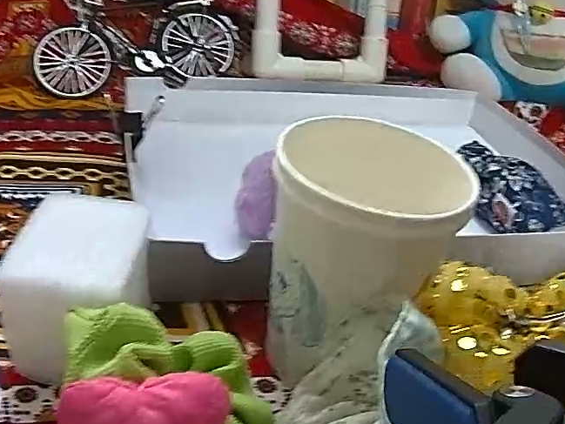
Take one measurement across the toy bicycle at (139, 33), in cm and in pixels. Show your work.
Real size: about 17.4 cm
Opposite edges: (37, 45), (232, 23)
Apparent size = sqrt((232 - 37)^2 + (45 - 23)^2) = 196 px
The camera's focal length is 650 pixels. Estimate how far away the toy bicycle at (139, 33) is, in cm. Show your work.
Distance = focal length * real size / apparent size = 650 * 17.4 / 196 = 57.7 cm
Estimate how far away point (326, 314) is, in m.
0.229
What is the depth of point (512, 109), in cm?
58.7
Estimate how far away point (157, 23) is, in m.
0.558
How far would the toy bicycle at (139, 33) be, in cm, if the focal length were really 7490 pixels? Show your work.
Distance = focal length * real size / apparent size = 7490 * 17.4 / 196 = 664.9 cm
